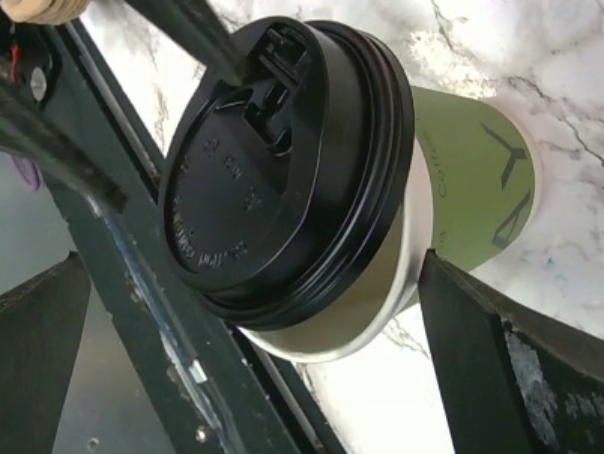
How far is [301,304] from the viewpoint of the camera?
14.1cm

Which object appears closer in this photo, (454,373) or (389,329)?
(454,373)

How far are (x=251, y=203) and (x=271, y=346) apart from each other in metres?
0.04

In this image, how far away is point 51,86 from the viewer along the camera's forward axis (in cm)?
51.2

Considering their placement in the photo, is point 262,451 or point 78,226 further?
point 78,226

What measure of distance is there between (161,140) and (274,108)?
27.1 cm

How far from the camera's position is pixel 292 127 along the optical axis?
0.451ft

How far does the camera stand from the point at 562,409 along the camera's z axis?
0.08m

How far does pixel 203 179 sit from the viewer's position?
170 millimetres

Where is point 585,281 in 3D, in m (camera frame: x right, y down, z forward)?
(0.104, 0.020, 0.222)

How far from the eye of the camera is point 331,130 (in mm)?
130

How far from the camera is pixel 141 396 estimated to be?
469 millimetres

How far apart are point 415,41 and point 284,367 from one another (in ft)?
0.65

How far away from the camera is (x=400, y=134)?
0.14 metres

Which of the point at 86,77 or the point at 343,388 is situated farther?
the point at 86,77

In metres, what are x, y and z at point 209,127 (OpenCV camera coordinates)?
(-0.027, -0.030, 0.173)

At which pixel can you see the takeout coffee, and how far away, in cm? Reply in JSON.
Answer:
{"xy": [302, 179], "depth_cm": 13.1}

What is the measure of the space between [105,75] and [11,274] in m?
0.31
